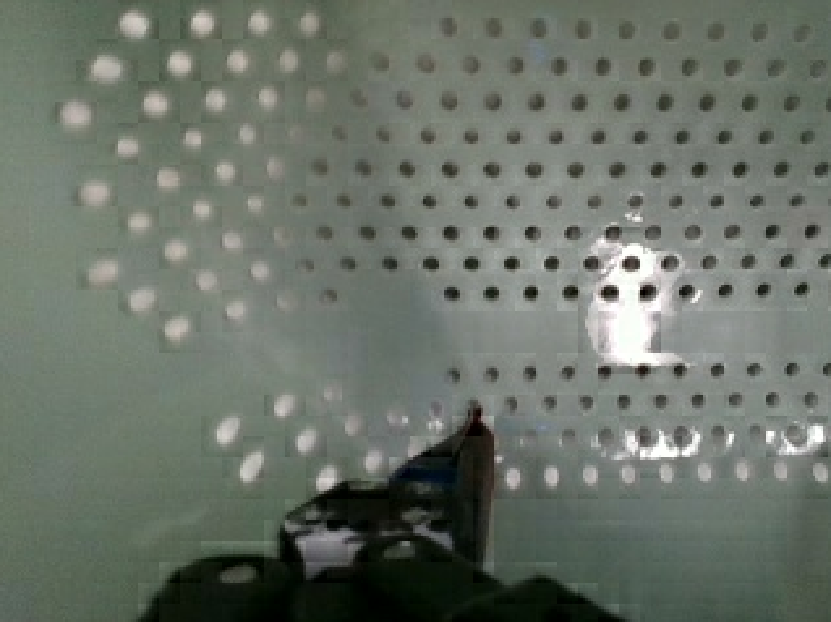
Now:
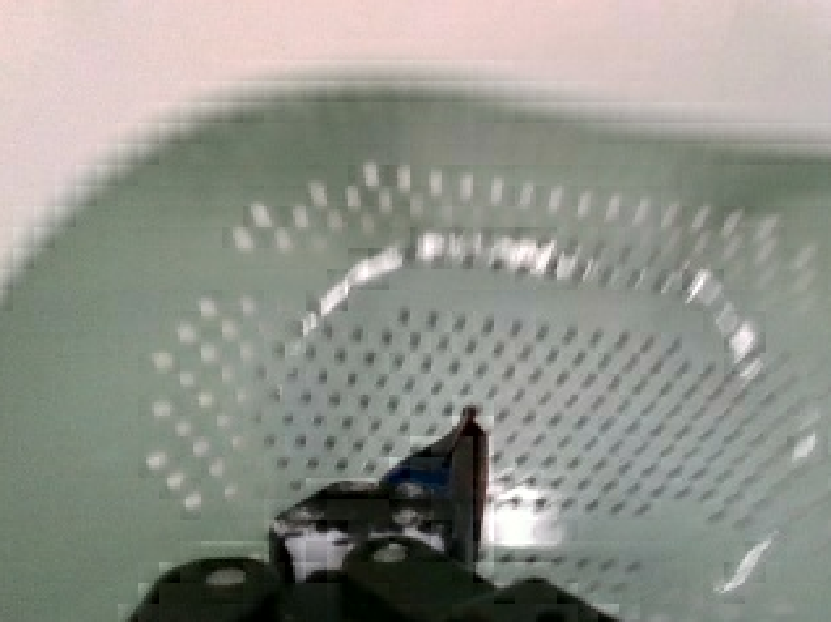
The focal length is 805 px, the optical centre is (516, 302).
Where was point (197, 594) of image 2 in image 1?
on the gripper
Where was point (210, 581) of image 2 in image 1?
on the gripper
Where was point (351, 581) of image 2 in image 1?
on the gripper
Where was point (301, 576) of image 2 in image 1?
on the gripper
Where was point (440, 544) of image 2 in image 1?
on the gripper
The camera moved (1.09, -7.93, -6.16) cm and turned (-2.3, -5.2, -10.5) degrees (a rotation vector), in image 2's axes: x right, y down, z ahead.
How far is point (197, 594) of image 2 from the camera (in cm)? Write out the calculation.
In image 1: it moves with the camera, so can't triangulate
Depth by eye ≈ 9.4 cm
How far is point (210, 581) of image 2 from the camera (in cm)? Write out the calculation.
In image 1: it moves with the camera, so can't triangulate
Depth by eye ≈ 9.7 cm
